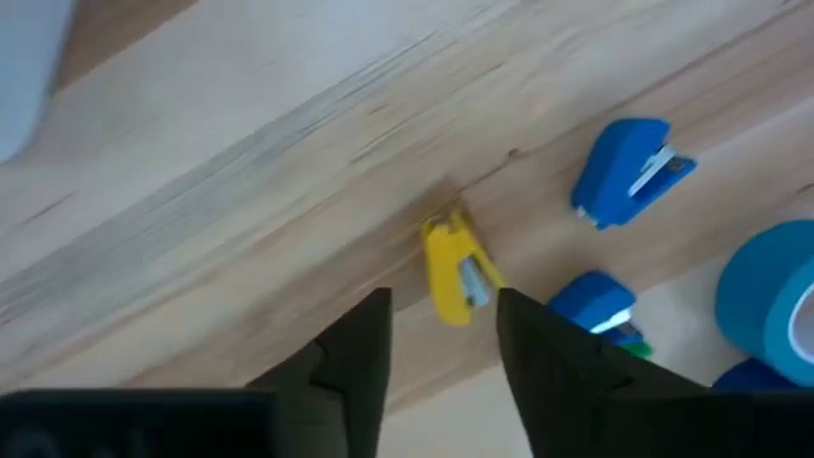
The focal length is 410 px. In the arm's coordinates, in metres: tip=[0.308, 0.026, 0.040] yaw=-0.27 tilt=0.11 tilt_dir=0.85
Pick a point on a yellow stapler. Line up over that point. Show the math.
Yellow stapler: at (462, 271)
Where the gripper would land: (433, 262)
Error right in the picture ≈ 0.011 m
Error up in the picture ≈ -0.004 m
Picture right, in the arm's axes = (cos(yaw), sin(yaw)) = (cos(-0.27), sin(-0.27)) = (0.964, -0.267)
Picture up, in the arm's axes = (-sin(yaw), cos(yaw)) = (0.267, 0.964)
Move = error right × picture right + error up × picture up = 0.011 × (0.964, -0.267) + (-0.004) × (0.267, 0.964) = (0.010, -0.007) m
Target = tip + move = (0.308, 0.026) + (0.010, -0.007) = (0.318, 0.019) m
Length of the move = √(0.010² + (-0.007)²) = 0.012 m
Lined up to begin with (within 0.02 m)? 0.012 < 0.02, so yes
